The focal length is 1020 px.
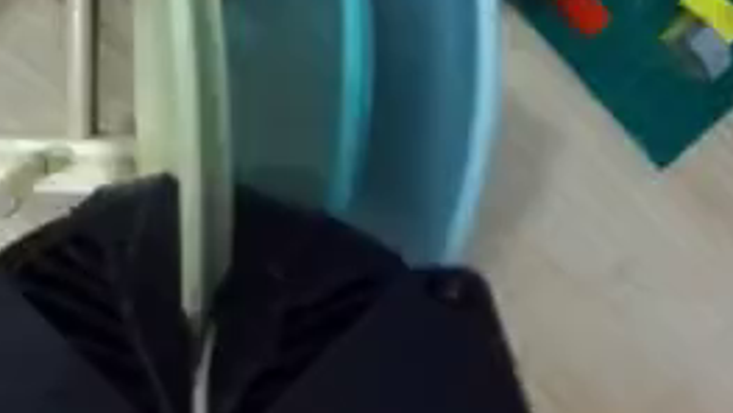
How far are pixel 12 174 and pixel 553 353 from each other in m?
0.175

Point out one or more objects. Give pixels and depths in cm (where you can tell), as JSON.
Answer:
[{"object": "dish rack", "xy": [82, 43], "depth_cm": 28.2}, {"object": "cream plate", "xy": [176, 68]}]

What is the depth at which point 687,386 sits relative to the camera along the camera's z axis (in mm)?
345

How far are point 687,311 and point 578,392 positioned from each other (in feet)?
0.136

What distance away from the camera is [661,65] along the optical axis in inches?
12.53

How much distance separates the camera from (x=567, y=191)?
325 mm

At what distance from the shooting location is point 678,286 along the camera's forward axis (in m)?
0.337

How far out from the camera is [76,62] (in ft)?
0.927

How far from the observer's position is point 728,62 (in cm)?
30.5

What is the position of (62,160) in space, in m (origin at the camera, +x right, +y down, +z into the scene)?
(-0.086, -0.013, 0.281)

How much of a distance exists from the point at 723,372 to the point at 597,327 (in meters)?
0.043

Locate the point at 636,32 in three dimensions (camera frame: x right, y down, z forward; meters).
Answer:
(0.078, -0.052, 0.314)

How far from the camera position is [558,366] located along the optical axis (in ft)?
1.102

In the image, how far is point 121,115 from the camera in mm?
293
